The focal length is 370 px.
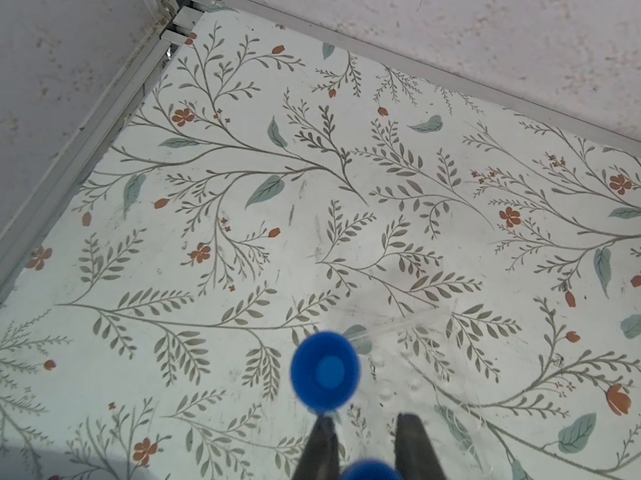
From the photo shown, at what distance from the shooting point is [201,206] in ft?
0.921

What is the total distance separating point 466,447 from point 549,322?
0.307 feet

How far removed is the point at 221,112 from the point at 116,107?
0.097 meters

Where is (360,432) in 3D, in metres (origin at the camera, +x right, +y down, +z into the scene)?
(0.025, 0.108, 0.226)

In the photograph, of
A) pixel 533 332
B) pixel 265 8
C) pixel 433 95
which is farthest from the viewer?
pixel 265 8

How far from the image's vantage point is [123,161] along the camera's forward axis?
298 millimetres

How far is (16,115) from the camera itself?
319 mm

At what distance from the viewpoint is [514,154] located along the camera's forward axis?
26.9cm

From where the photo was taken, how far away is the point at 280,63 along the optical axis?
0.313m

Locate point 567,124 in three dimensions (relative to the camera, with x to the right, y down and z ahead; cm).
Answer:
(20.4, -9.0, 27.7)

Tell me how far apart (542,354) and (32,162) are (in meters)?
0.419

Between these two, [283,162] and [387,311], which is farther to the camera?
[283,162]

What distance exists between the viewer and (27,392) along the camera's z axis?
255 mm

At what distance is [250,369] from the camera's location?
0.244 metres

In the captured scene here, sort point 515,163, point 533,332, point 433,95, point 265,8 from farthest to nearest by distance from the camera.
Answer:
point 265,8 > point 433,95 > point 515,163 > point 533,332

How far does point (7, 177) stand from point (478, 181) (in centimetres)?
36.8

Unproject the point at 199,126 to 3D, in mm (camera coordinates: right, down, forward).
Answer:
(-91, -83, 301)

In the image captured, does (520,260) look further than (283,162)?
No

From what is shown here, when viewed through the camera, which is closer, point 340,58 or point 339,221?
point 339,221

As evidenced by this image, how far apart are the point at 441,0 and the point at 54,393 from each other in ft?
1.187

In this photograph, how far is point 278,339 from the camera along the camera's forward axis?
0.248 meters

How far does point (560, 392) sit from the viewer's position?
0.219 meters

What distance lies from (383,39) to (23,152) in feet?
1.020
